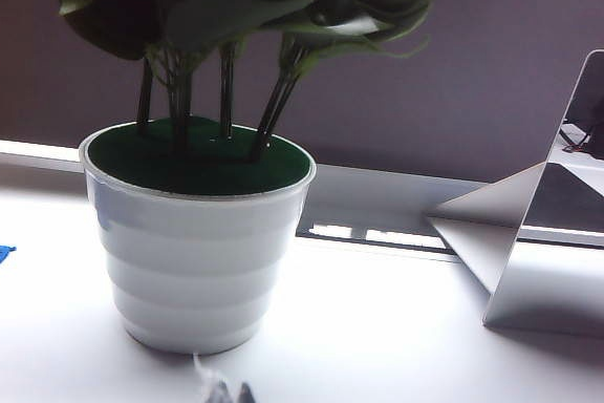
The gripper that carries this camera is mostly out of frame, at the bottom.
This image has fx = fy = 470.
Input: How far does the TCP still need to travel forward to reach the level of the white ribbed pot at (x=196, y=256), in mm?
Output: About 175 mm.
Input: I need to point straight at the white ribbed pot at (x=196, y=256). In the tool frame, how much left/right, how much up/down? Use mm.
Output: Left: 42 mm, down: 85 mm.
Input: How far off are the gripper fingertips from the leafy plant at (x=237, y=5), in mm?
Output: About 175 mm.
